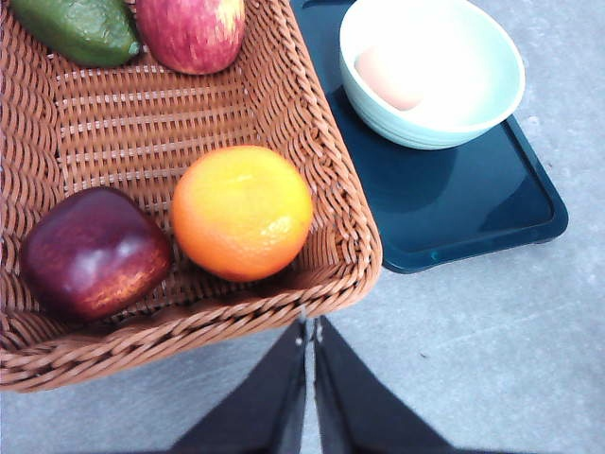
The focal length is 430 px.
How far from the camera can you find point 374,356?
0.269m

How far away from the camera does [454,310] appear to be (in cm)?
29.2

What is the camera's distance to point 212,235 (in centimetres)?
21.4

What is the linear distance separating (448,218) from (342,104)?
124 mm

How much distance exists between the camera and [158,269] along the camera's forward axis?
8.48 inches

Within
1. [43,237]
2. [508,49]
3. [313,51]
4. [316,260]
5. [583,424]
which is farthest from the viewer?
[313,51]

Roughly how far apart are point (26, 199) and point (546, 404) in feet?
1.096

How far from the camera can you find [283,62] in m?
0.289

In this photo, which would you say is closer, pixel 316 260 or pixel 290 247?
pixel 290 247

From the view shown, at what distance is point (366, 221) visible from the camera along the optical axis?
0.764 ft

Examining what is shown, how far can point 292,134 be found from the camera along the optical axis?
0.277m

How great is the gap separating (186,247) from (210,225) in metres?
0.022

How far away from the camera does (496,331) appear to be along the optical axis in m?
0.292

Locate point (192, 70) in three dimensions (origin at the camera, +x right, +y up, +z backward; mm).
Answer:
(-84, 107, -296)

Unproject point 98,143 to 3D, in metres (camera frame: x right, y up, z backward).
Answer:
(-0.141, 0.054, -0.282)

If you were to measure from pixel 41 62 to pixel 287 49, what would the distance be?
0.170 meters

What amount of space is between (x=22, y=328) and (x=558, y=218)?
0.353 meters

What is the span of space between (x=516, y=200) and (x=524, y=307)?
85 mm

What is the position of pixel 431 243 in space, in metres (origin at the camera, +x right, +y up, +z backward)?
(0.084, -0.012, -0.308)

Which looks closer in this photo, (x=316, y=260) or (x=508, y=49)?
(x=316, y=260)

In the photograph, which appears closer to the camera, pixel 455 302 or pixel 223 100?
pixel 455 302

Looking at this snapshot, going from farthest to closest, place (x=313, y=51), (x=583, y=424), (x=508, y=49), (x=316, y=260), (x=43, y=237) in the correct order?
1. (x=313, y=51)
2. (x=508, y=49)
3. (x=583, y=424)
4. (x=316, y=260)
5. (x=43, y=237)

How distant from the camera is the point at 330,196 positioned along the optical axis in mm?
250
